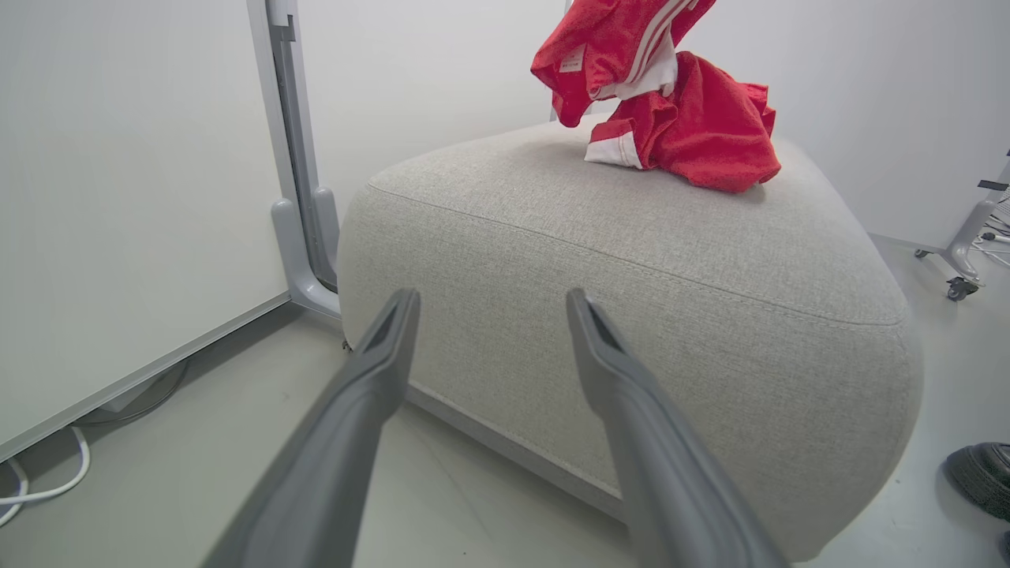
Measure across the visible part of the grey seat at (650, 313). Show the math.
True size ≈ 51.7 cm
Edges: (341, 232), (923, 386)
Size in pixels = √((923 − 341)² + (386 − 232)²) = 602 px
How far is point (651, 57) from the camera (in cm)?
37.5
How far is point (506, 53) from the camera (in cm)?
107.9
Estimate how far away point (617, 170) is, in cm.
39.8
